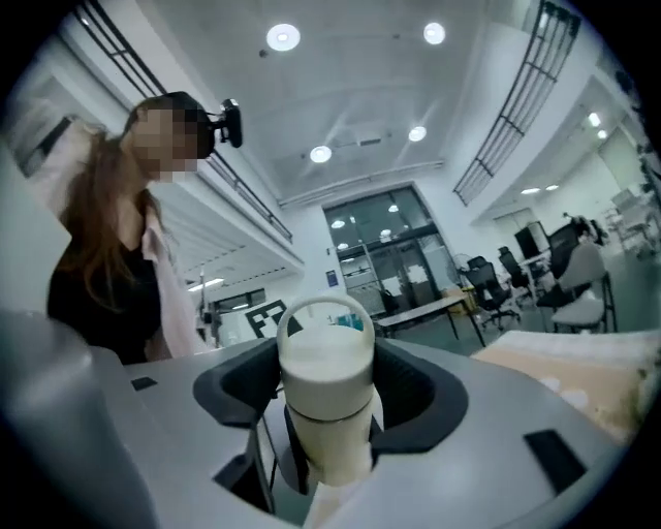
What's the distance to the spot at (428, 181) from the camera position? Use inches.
Depth: 187.9 inches.
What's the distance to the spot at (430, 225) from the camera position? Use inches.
Depth: 183.1 inches.
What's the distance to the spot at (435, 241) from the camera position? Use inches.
Depth: 177.5 inches.
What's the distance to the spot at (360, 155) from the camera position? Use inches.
Depth: 169.7 inches.
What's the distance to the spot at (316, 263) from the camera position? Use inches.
Depth: 184.7 inches.
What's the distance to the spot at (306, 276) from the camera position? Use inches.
Depth: 182.2 inches.
